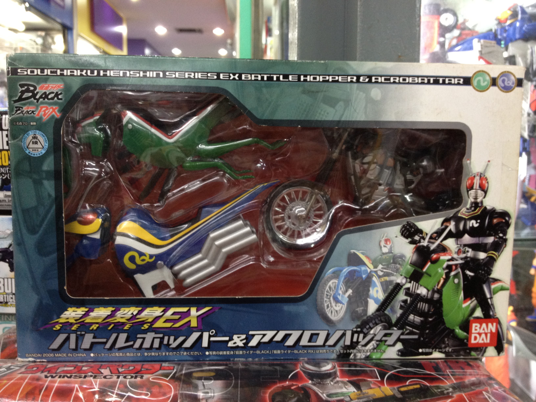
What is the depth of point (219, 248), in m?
0.394
